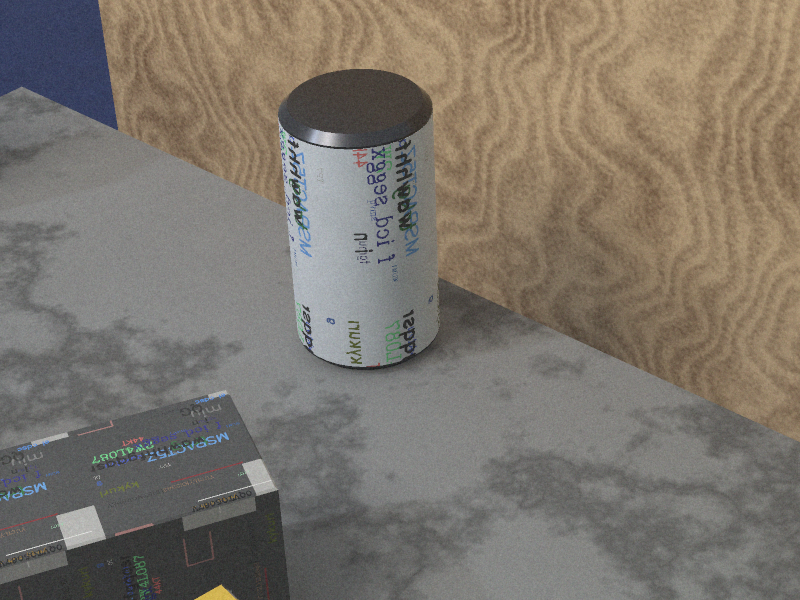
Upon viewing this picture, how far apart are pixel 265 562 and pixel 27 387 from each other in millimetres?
206

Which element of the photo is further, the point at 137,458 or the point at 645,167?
the point at 645,167

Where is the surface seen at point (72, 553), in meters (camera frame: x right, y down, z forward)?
(-0.111, 0.086, 0.571)

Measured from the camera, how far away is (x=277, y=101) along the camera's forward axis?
96.8cm

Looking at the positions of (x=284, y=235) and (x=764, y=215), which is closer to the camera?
(x=764, y=215)

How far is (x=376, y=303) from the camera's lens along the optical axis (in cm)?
73.9

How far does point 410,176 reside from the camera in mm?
712

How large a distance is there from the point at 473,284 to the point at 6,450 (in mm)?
367

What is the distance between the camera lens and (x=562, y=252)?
86.5 cm

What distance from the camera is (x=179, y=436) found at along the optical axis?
24.21 inches

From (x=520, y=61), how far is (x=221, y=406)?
0.279 meters

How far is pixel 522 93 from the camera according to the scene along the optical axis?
0.832 meters

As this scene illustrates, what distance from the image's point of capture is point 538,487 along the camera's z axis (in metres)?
0.695

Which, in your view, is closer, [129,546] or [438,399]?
[129,546]

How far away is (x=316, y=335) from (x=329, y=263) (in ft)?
0.144

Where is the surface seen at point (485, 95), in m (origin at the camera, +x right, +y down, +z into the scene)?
(0.043, -0.103, 0.851)

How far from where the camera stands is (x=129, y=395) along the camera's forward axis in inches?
29.76
